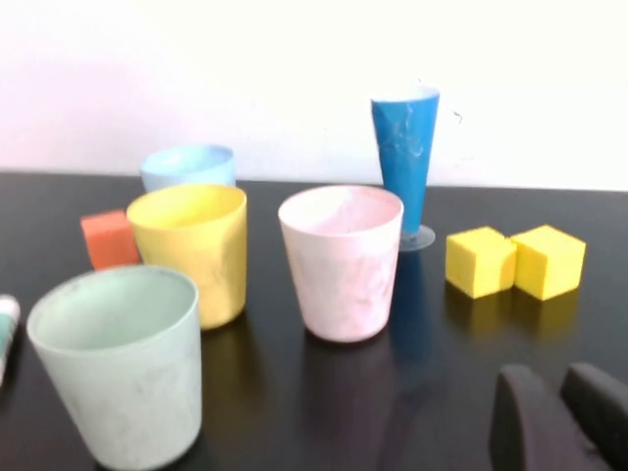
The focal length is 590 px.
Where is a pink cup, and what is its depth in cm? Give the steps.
Pixel: (349, 220)
Edges: (340, 185), (340, 341)
Span in pixels = 341 − 185 = 156 px
Actual span ≈ 10.6 cm
Depth = focal length × actual span ÷ span in pixels = 590 × 10.6 ÷ 156 = 40.1 cm
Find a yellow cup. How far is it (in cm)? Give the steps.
Pixel: (194, 242)
Edges: (141, 256), (245, 256)
Span in pixels = 245 − 141 = 104 px
Actual span ≈ 6.8 cm
Depth = focal length × actual span ÷ span in pixels = 590 × 6.8 ÷ 104 = 38.6 cm
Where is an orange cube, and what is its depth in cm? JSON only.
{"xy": [108, 233], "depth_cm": 47.0}
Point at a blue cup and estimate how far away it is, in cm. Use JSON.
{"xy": [404, 123], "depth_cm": 44.1}
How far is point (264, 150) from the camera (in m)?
0.68
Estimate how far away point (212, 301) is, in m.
0.40
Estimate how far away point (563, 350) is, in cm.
36.5
